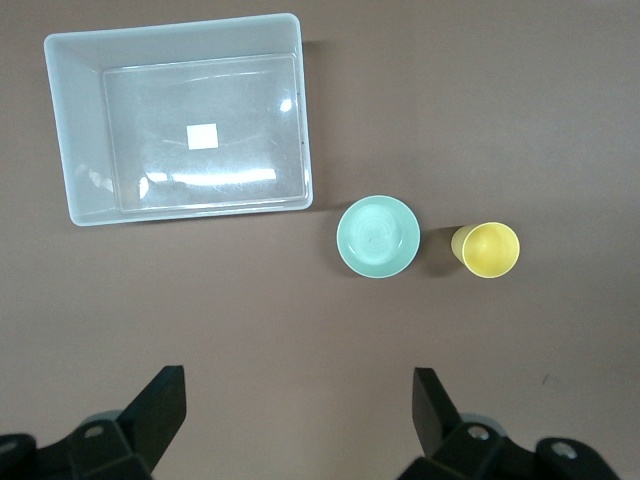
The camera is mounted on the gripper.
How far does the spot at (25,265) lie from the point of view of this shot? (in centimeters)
about 61.2 centimeters
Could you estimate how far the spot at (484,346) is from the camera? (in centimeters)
about 62.4 centimeters
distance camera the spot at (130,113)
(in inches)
about 22.9 inches
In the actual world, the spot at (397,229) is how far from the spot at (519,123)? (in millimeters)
about 243 millimeters
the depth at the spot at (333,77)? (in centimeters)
about 57.6 centimeters
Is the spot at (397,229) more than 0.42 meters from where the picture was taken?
yep
